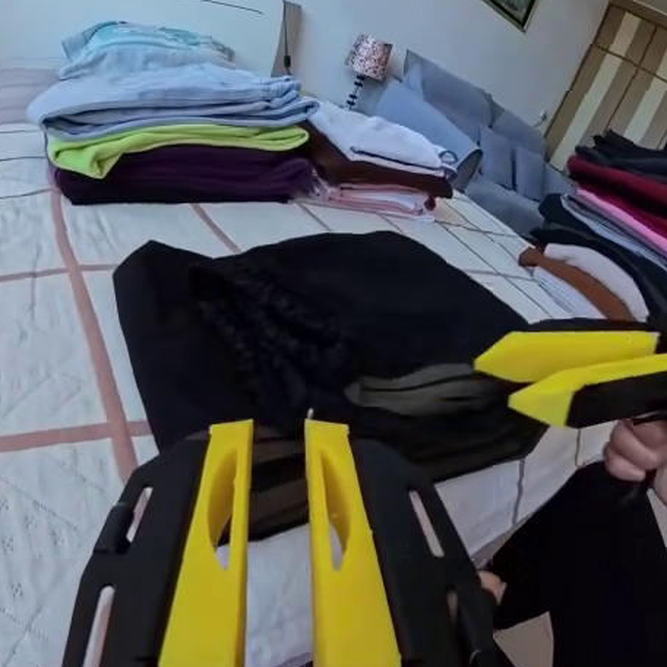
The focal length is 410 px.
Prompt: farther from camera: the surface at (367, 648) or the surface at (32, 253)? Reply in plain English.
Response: Ranking the surface at (367, 648) and the surface at (32, 253) by depth, the farther comes out as the surface at (32, 253).

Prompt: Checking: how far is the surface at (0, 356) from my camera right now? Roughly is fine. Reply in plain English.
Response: The surface at (0, 356) sits 316mm from the camera.

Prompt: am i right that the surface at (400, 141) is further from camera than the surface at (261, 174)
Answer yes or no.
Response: yes

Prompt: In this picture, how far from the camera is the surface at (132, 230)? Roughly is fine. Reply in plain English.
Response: The surface at (132, 230) lies at roughly 588mm from the camera.

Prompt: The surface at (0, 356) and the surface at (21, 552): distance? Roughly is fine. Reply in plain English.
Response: The distance of the surface at (0, 356) from the surface at (21, 552) is about 207mm.

